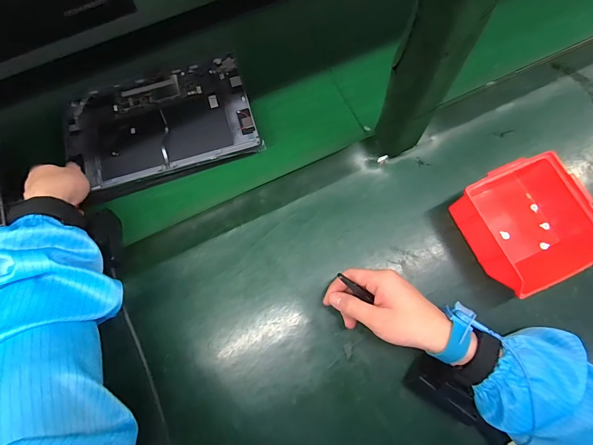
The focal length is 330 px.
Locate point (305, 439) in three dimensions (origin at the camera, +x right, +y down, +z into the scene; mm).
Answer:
(11, 241, 379)

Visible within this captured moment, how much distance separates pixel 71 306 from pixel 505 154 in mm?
545

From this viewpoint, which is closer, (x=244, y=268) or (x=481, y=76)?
(x=244, y=268)

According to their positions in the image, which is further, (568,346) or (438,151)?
(438,151)

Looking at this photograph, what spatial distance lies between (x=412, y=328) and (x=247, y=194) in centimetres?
26.3

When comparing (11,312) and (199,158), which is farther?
(199,158)

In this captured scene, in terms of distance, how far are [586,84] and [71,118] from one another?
29.80 inches

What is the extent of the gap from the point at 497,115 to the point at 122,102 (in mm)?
539

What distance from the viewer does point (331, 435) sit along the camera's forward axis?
1.238 feet

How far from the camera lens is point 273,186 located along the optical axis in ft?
1.482

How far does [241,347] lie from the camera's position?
400mm

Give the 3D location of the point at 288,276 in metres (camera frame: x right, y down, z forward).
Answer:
(-0.010, 0.066, 0.415)

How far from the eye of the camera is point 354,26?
429 millimetres

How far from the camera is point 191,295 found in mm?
424

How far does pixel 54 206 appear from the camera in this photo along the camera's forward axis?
1.088 ft

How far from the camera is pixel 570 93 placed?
47.3 centimetres

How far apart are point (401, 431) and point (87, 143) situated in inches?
21.21

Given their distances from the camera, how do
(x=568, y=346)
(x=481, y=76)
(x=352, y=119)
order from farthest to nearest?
(x=481, y=76) > (x=352, y=119) > (x=568, y=346)

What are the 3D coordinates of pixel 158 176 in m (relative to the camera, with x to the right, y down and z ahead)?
(-0.181, -0.062, 0.437)

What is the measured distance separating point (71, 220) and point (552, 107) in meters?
0.631

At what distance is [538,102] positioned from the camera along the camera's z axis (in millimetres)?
466

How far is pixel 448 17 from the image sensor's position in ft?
0.787

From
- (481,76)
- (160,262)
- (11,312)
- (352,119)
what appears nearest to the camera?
(11,312)
